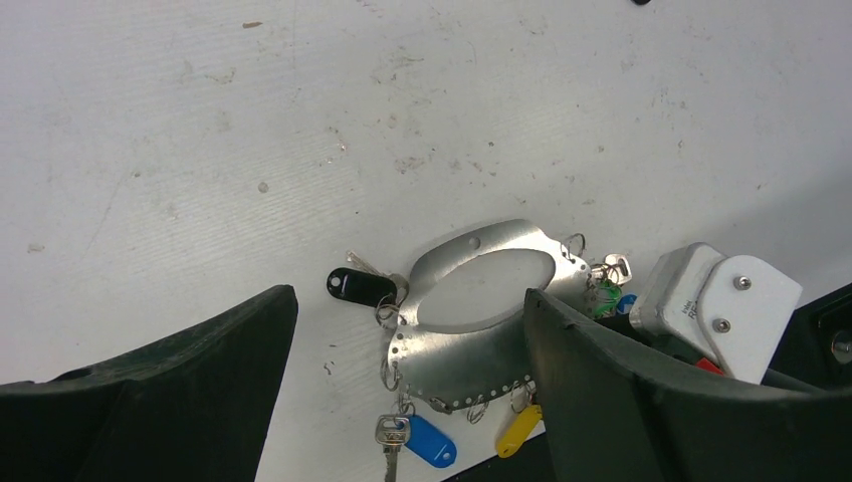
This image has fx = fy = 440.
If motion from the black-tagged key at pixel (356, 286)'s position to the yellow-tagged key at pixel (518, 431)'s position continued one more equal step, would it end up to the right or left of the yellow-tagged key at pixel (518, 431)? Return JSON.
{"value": "right"}
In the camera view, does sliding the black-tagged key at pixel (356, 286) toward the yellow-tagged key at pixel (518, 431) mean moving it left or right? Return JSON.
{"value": "right"}
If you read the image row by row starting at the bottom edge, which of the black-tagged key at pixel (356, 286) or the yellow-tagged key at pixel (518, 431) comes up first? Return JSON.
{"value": "the yellow-tagged key"}
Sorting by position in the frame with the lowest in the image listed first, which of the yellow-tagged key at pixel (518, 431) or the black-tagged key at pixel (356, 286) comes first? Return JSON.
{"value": "the yellow-tagged key"}
